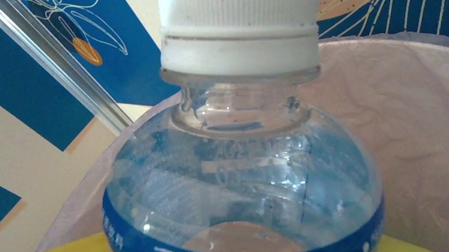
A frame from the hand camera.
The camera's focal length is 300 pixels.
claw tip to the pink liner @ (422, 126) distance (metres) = 0.164
